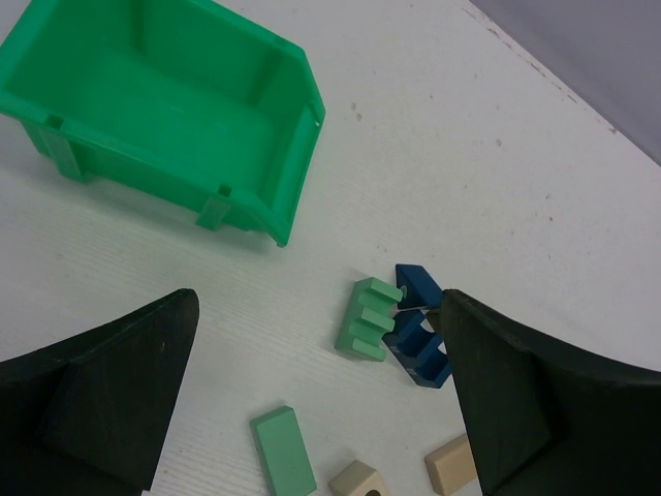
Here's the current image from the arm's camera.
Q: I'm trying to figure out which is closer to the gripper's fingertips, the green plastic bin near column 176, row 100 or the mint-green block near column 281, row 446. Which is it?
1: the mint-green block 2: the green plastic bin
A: 1
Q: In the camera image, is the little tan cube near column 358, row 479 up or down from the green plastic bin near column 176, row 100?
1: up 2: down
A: 2
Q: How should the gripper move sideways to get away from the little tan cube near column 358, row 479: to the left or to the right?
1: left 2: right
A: 1
